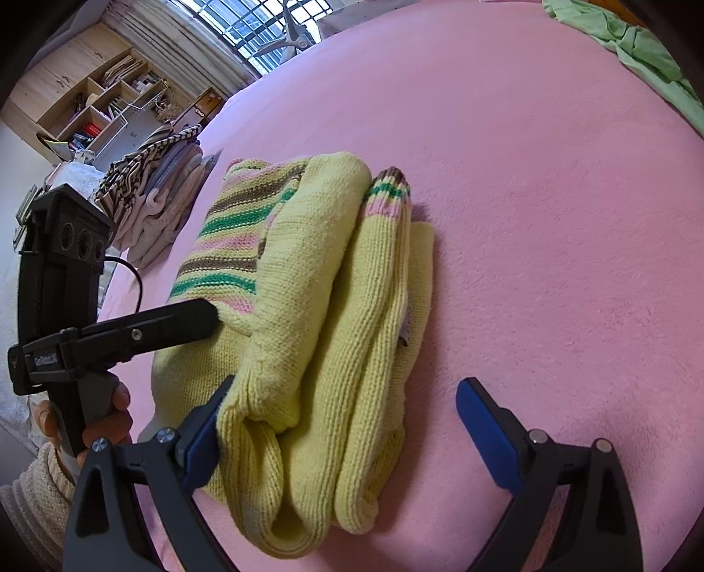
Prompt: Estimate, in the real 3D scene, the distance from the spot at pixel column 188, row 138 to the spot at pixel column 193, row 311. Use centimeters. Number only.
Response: 53.5

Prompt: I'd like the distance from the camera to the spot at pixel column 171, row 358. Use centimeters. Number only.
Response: 11.5

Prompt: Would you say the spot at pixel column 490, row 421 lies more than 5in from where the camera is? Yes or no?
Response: no

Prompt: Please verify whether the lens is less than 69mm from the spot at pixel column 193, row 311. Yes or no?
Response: no

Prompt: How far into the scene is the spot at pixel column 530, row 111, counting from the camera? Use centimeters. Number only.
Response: 13.7

